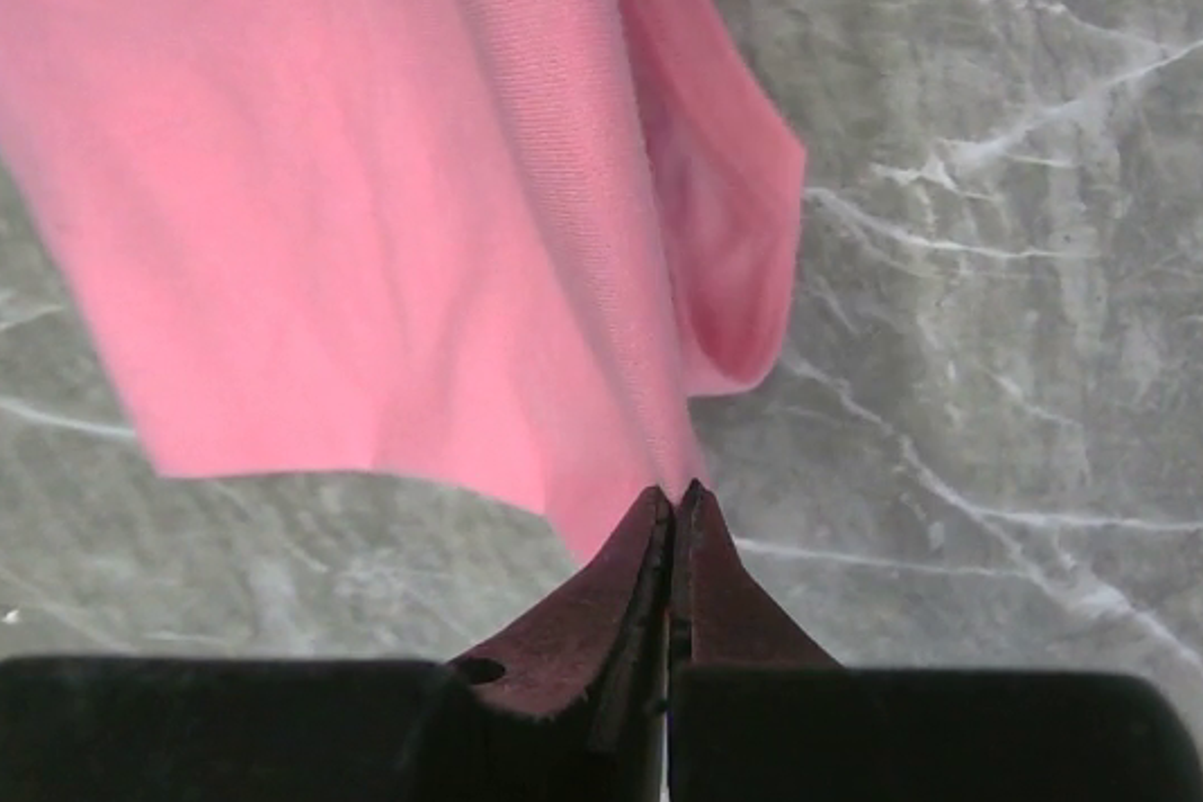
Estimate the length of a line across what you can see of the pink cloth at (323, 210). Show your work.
Actual size: about 20.8 cm
Edge pixels: (32, 210), (796, 210)
Size in pixels = 796 - 32 = 764 px
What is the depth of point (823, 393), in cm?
25.1
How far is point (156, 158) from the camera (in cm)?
22.6
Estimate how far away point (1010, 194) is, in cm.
22.7
